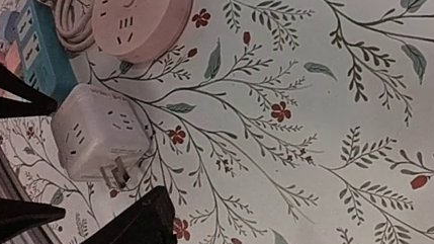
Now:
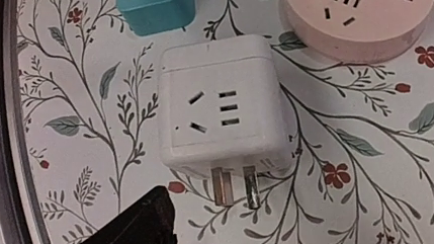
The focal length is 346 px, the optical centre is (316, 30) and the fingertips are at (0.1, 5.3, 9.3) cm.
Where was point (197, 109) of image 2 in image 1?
[69, 143]
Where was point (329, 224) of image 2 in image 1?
[187, 169]
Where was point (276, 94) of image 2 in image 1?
[106, 110]
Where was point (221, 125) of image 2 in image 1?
[79, 144]
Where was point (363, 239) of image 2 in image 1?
[210, 169]
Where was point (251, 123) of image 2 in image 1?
[87, 135]
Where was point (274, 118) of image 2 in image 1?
[99, 125]
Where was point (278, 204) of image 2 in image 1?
[158, 172]
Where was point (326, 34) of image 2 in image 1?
[123, 54]
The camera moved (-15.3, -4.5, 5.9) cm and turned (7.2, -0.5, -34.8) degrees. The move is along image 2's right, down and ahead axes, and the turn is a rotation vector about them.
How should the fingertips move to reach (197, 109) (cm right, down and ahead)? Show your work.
Same point in image 1: (69, 143)
Lens distortion: too large to triangulate
Estimated depth ≈ 14.0 cm
Right of the camera ≈ -5.1 cm
Down from the camera ≈ 3.4 cm
From the fingertips = (right, down, depth) - fingertips = (-5.1, 3.4, 14.0) - (0.1, 5.3, 9.3) = (-5.2, -1.9, 4.7) cm
Between the fingers? no
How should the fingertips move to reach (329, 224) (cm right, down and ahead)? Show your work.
Same point in image 1: (187, 169)
Lens distortion: too large to triangulate
Estimated depth ≈ 16.5 cm
Right of the camera ≈ 0.7 cm
Down from the camera ≈ 10.4 cm
From the fingertips = (right, down, depth) - fingertips = (0.7, 10.4, 16.5) - (0.1, 5.3, 9.3) = (0.6, 5.1, 7.2) cm
Between the fingers? no
